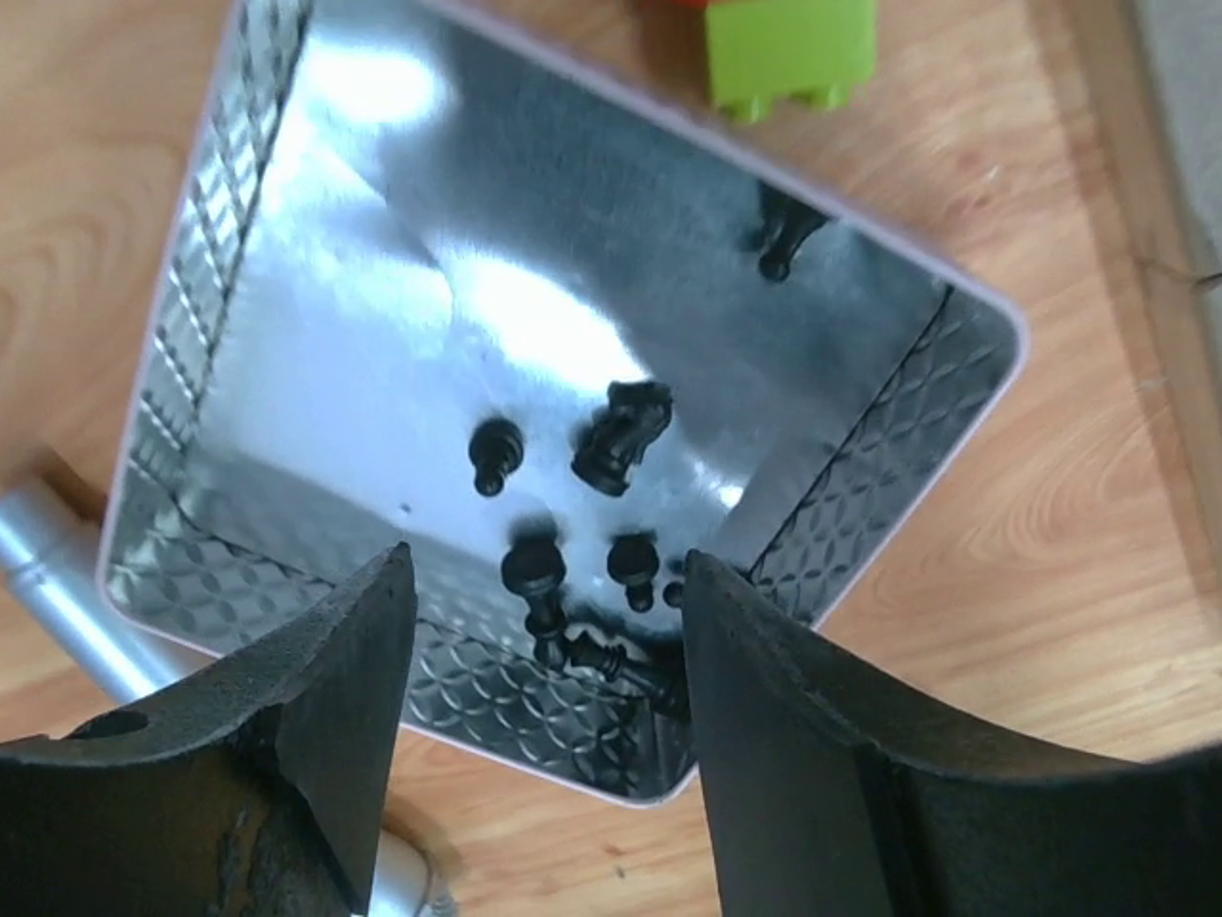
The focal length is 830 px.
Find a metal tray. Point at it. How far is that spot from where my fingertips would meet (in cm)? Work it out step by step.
Where the fingertips would meet: pixel (549, 563), depth ~ 14.9 cm
Metal tray: pixel (455, 258), depth ~ 21.3 cm
Ahead = object depth - fingertip depth = 21.3 - 14.9 = 6.4 cm
Right of the fingertips ~ -2.5 cm
Down from the fingertips ~ -7.1 cm
Straight-line distance = sqrt(ahead**2 + right**2 + down**2) = sqrt(6.4**2 + (-2.5)**2 + (-7.1)**2) = 9.9 cm
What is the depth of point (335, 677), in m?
0.090
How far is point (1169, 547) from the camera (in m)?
0.249
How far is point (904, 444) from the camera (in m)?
0.203
